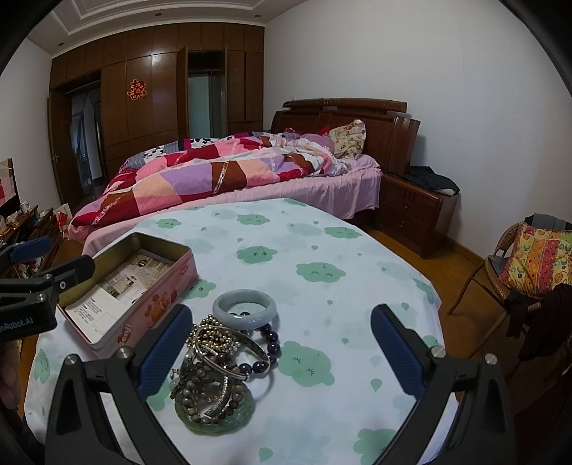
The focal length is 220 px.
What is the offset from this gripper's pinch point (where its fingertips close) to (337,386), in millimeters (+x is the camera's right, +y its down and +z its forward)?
(53, 95, 37)

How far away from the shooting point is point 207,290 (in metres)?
0.288

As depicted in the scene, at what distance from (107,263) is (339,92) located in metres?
2.484

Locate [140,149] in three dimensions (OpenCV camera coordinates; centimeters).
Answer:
(-201.4, -137.9, 251.1)

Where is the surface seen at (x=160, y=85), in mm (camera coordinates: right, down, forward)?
(-1711, -2283, 2193)

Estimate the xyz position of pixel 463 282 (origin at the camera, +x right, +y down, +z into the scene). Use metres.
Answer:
(1.241, 0.254, 1.068)

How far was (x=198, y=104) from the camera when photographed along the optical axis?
3.212 m

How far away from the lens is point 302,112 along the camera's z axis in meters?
2.281

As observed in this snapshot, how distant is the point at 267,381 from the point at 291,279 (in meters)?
0.154

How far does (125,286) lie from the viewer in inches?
10.78

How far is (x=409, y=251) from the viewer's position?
4.556ft

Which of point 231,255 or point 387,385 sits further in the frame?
point 231,255

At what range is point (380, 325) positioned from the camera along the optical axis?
0.094 m

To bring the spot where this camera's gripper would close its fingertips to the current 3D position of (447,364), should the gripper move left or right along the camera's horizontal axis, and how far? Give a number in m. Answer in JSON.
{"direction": "right", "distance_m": 0.059}

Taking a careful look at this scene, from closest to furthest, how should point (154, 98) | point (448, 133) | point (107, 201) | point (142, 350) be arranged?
1. point (142, 350)
2. point (107, 201)
3. point (448, 133)
4. point (154, 98)

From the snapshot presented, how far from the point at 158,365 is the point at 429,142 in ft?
6.415

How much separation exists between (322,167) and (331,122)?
2.983 feet

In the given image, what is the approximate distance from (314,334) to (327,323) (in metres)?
0.022

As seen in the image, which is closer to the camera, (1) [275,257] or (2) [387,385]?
(2) [387,385]

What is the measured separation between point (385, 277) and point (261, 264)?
0.187 metres

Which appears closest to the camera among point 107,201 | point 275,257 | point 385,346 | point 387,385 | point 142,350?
point 142,350

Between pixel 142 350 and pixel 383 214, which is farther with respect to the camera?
pixel 383 214

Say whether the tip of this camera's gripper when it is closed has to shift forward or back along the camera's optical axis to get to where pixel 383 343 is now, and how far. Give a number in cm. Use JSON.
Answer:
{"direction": "back", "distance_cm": 4.0}

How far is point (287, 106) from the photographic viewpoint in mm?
2485

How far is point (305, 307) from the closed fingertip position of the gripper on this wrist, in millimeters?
142

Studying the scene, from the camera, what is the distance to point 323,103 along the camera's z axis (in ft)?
6.501

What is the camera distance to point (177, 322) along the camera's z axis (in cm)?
9.0
